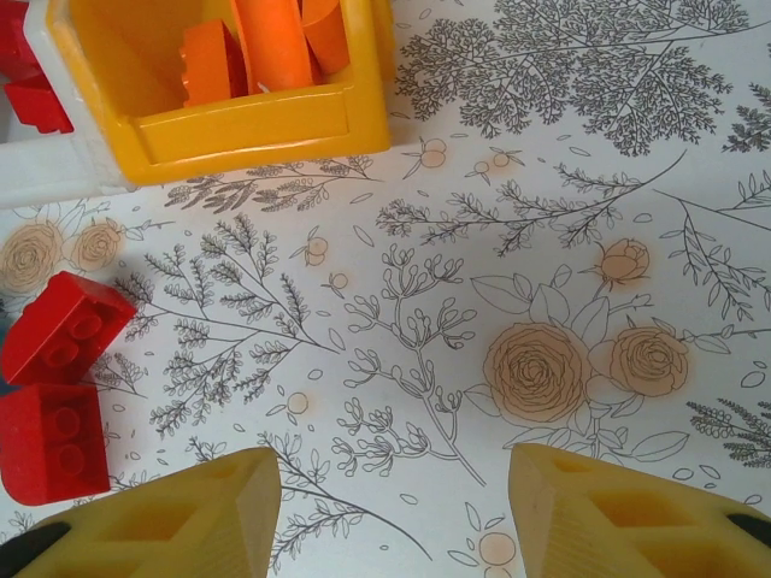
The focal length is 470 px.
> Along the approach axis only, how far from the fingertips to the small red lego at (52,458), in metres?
0.070m.
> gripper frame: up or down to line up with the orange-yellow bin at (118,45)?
Up.
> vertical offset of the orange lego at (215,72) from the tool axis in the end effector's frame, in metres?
0.071m up.
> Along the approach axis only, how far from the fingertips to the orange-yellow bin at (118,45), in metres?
0.154m.
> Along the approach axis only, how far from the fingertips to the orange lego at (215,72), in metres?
0.162m.
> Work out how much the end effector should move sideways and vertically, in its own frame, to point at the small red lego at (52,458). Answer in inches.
5.3in to the left, 2.7in down.
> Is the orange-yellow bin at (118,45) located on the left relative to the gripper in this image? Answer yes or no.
Yes.
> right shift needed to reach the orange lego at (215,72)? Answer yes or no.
No.
